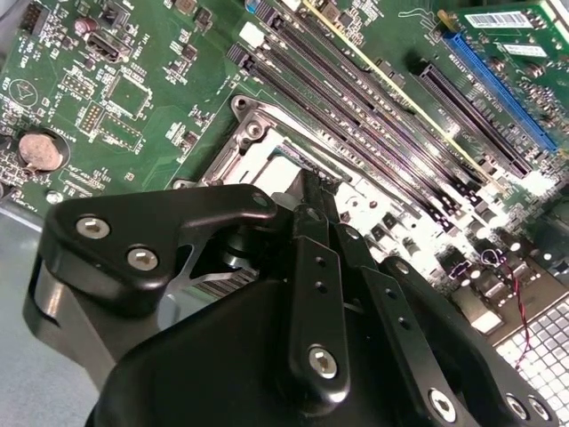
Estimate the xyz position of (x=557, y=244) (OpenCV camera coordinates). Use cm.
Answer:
(17.1, 2.0, 21.6)

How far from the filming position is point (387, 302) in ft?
0.289

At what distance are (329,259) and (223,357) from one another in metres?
0.040

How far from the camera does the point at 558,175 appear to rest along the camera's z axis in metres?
0.207

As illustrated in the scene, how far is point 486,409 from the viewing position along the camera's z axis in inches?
2.99

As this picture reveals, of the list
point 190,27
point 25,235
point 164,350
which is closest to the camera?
point 164,350

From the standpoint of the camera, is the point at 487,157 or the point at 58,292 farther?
the point at 487,157

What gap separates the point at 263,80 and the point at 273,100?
0.45 inches

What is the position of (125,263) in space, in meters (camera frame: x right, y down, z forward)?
(-0.032, 0.010, 0.070)

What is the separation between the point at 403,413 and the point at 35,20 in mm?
193

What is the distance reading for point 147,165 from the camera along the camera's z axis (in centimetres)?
18.6

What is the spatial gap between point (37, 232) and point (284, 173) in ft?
0.454

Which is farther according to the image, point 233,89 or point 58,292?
point 233,89

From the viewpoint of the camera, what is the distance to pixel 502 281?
0.737 feet

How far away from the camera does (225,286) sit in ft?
0.720

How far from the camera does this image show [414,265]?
0.230 m

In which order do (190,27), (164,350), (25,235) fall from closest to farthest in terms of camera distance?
(164,350) < (190,27) < (25,235)

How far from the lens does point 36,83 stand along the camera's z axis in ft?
0.537

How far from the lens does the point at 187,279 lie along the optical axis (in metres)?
0.105

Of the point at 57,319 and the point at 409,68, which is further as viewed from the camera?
the point at 409,68

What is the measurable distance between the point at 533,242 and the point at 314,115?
0.557 ft

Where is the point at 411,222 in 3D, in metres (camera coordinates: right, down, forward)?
(0.078, 0.007, 0.215)

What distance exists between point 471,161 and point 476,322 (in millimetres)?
115
